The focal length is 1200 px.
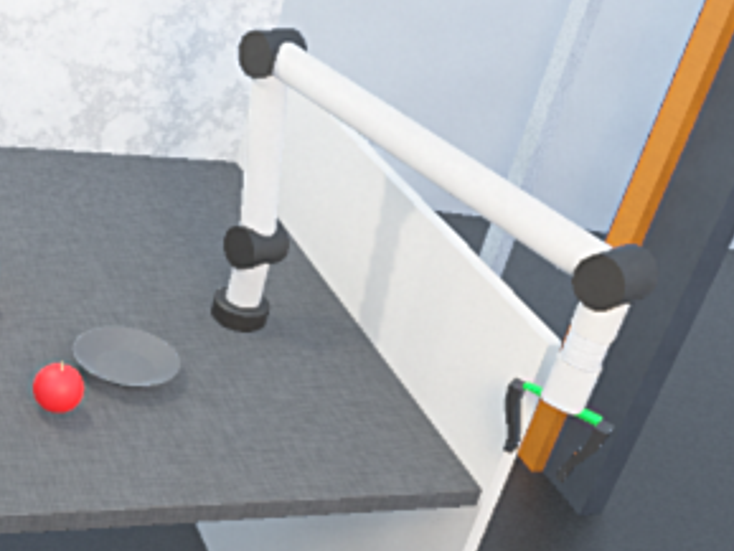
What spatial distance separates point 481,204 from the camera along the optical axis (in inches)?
56.95

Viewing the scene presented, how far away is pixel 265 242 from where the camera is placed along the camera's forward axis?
5.645ft

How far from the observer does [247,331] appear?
177.0 cm

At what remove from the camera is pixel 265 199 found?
1.705m

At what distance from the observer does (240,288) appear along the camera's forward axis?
175.6 centimetres

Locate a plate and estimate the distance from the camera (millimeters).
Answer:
(125, 356), 1619 millimeters

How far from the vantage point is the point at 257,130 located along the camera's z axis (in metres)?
1.676

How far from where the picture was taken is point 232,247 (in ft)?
5.685
